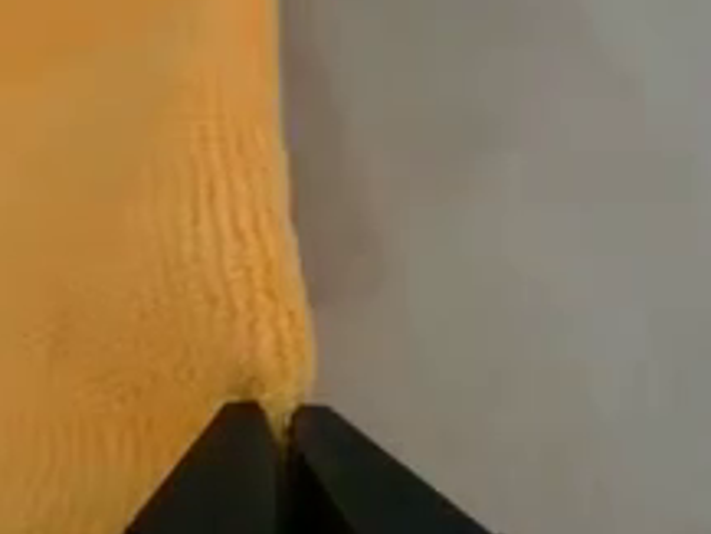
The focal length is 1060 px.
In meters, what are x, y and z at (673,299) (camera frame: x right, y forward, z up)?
(0.049, 0.176, -0.005)

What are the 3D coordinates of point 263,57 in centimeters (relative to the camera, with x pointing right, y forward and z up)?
(-1.3, 15.0, 3.0)

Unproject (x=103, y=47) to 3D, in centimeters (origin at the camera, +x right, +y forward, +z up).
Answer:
(-3.8, 15.3, 3.3)

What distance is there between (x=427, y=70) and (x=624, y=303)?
5.0 centimetres

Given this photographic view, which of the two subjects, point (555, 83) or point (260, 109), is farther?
point (555, 83)

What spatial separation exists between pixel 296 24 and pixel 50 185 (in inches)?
2.18

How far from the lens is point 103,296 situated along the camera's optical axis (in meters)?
0.143

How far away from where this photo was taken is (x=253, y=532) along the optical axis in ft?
0.246

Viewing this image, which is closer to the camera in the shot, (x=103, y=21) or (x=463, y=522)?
(x=463, y=522)

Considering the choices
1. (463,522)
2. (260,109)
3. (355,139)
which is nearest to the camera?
(463,522)

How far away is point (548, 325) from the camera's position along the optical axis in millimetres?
171

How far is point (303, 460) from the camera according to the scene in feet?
0.296

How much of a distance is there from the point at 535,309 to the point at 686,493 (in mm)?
34

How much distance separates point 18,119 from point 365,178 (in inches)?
2.21

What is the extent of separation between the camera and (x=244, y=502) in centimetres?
8.0

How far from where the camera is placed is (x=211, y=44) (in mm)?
148

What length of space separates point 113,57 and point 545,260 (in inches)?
2.94

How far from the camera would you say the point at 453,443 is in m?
0.161

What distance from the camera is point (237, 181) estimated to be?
0.462 ft

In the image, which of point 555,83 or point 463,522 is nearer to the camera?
point 463,522

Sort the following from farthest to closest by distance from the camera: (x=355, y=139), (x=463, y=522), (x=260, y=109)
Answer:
(x=355, y=139) → (x=260, y=109) → (x=463, y=522)

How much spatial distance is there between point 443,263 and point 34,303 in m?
0.064

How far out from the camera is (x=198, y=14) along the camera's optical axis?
5.91 inches
